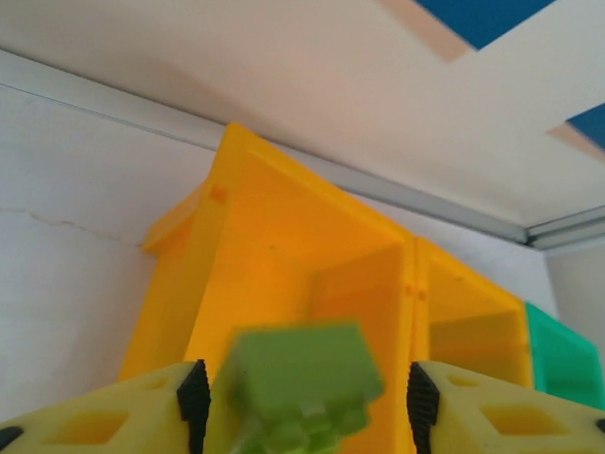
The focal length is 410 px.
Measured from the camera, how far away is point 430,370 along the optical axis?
0.082 m

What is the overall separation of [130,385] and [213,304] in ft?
0.462

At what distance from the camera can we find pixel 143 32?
0.205m

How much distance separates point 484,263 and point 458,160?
133mm

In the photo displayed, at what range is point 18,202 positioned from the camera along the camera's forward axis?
7.03 inches

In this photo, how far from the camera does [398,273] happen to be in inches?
8.23

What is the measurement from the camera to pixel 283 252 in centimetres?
24.3

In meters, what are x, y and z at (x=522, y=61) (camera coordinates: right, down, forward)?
(0.132, -0.100, 0.243)

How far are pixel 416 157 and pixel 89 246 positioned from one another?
0.869 feet

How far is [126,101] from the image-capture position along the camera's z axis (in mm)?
231

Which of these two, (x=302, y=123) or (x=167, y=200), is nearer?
(x=167, y=200)

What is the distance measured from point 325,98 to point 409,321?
15.2cm

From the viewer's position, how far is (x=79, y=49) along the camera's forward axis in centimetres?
21.1

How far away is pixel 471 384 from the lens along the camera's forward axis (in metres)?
0.077

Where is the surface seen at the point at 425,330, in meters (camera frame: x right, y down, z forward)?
(0.062, 0.052, 0.203)

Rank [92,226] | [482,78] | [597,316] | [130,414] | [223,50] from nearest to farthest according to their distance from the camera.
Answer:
[130,414]
[92,226]
[223,50]
[482,78]
[597,316]

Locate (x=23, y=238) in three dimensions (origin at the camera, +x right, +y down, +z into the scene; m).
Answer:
(-0.122, 0.005, 0.175)

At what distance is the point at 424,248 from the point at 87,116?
0.633ft

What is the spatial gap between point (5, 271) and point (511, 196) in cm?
45.9

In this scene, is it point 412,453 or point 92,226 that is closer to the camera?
point 412,453

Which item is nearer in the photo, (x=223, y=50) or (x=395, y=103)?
(x=223, y=50)

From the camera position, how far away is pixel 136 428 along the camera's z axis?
0.063 meters

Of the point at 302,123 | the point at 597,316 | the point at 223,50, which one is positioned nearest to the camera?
the point at 223,50
